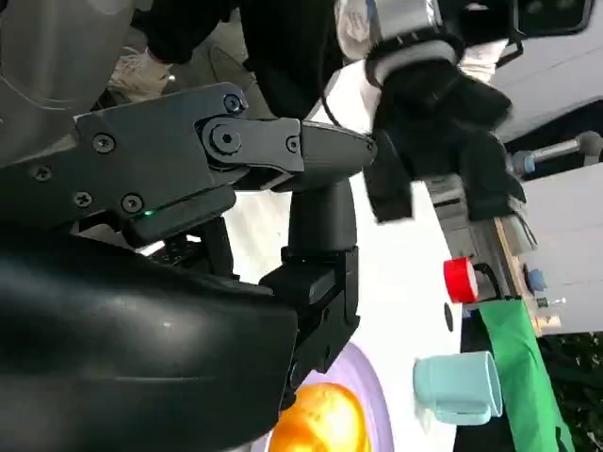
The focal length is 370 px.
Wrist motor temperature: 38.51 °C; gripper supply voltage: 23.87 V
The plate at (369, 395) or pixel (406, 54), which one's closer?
Pixel (406, 54)
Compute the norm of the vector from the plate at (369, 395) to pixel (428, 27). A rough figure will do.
312 millimeters
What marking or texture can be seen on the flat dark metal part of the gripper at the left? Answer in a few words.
Several round screw heads
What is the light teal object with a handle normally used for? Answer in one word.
Drinking
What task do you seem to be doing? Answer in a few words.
Handling items on a table
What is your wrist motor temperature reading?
My wrist motor temperature is 38.51 °C.
